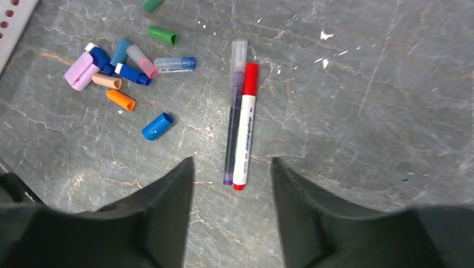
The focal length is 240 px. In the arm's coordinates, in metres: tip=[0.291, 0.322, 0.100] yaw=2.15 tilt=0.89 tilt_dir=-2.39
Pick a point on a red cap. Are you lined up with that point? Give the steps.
Red cap: at (251, 78)
Where the gripper would land if it went straight down: (253, 150)
Error right in the image ≈ 0.000 m
Error up in the image ≈ 0.069 m
Image right, in the arm's axes = (cos(yaw), sin(yaw)) = (cos(2.15), sin(2.15)) = (-0.547, 0.837)
Image up, in the arm's axes = (-sin(yaw), cos(yaw)) = (-0.837, -0.547)
Move = error right · image right + error up · image up = 0.000 · (-0.547, 0.837) + 0.069 · (-0.837, -0.547) = (-0.058, -0.038) m
Target = tip + move = (0.291, 0.322) + (-0.058, -0.038) = (0.233, 0.284) m
Distance to move = √((-0.058)² + (-0.038)²) = 0.069 m
Lined up (within 0.02 m)? 0.069 ≥ 0.02, so no
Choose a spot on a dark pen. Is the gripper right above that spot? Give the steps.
Dark pen: at (232, 123)
Where the gripper would land if it went straight down: (253, 150)
Error right in the image ≈ -0.019 m
Error up in the image ≈ 0.027 m
Image right, in the arm's axes = (cos(yaw), sin(yaw)) = (cos(2.15), sin(2.15)) = (-0.547, 0.837)
Image up, in the arm's axes = (-sin(yaw), cos(yaw)) = (-0.837, -0.547)
Move = error right · image right + error up · image up = -0.019 · (-0.547, 0.837) + 0.027 · (-0.837, -0.547) = (-0.012, -0.031) m
Target = tip + move = (0.291, 0.322) + (-0.012, -0.031) = (0.279, 0.291) m
Distance to move = √((-0.012)² + (-0.031)²) = 0.033 m
Lined up (within 0.02 m)? 0.033 ≥ 0.02, so no
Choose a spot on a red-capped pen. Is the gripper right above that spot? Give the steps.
Red-capped pen: at (244, 134)
Where the gripper would land if it went straight down: (253, 150)
Error right in the image ≈ -0.008 m
Error up in the image ≈ 0.016 m
Image right, in the arm's axes = (cos(yaw), sin(yaw)) = (cos(2.15), sin(2.15)) = (-0.547, 0.837)
Image up, in the arm's axes = (-sin(yaw), cos(yaw)) = (-0.837, -0.547)
Move = error right · image right + error up · image up = -0.008 · (-0.547, 0.837) + 0.016 · (-0.837, -0.547) = (-0.009, -0.015) m
Target = tip + move = (0.291, 0.322) + (-0.009, -0.015) = (0.282, 0.307) m
Distance to move = √((-0.009)² + (-0.015)²) = 0.017 m
Lined up (within 0.02 m)? 0.017 < 0.02, so yes
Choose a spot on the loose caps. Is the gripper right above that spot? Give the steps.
Loose caps: at (120, 67)
Where the gripper would land if it went straight down: (253, 150)
Error right in the image ≈ -0.140 m
Error up in the image ≈ 0.087 m
Image right, in the arm's axes = (cos(yaw), sin(yaw)) = (cos(2.15), sin(2.15)) = (-0.547, 0.837)
Image up, in the arm's axes = (-sin(yaw), cos(yaw)) = (-0.837, -0.547)
Move = error right · image right + error up · image up = -0.140 · (-0.547, 0.837) + 0.087 · (-0.837, -0.547) = (0.004, -0.165) m
Target = tip + move = (0.291, 0.322) + (0.004, -0.165) = (0.295, 0.157) m
Distance to move = √(0.004² + (-0.165)²) = 0.165 m
Lined up (within 0.02 m)? 0.165 ≥ 0.02, so no
